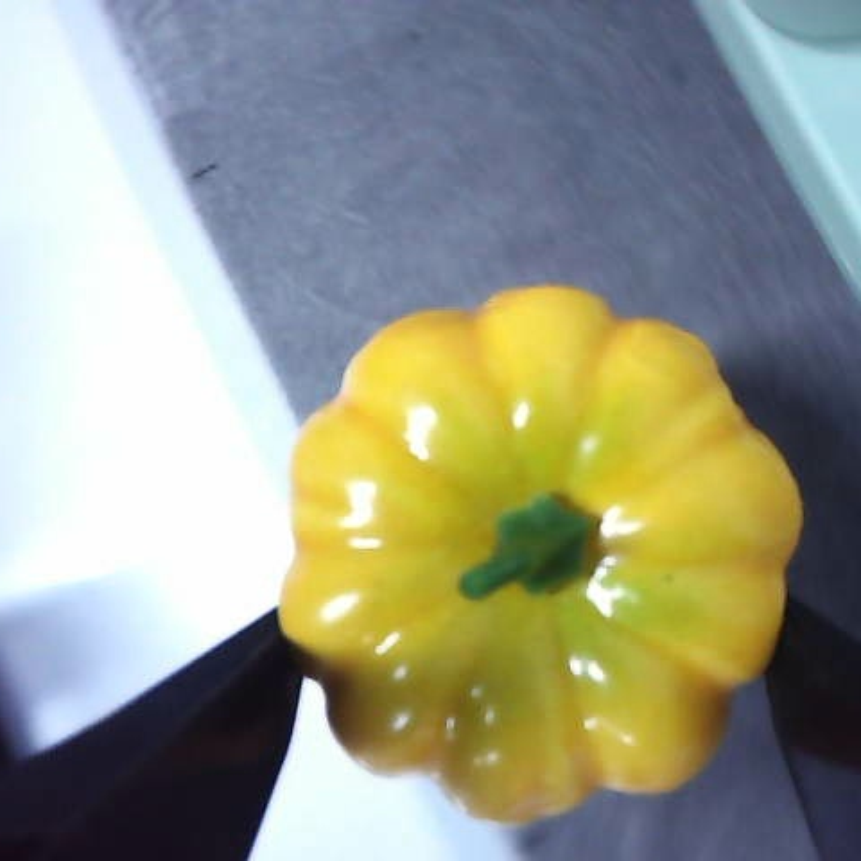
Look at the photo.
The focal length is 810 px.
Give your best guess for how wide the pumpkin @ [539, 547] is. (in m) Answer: 0.069 m or so.
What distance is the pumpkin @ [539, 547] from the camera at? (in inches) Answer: 4.0 in or so.
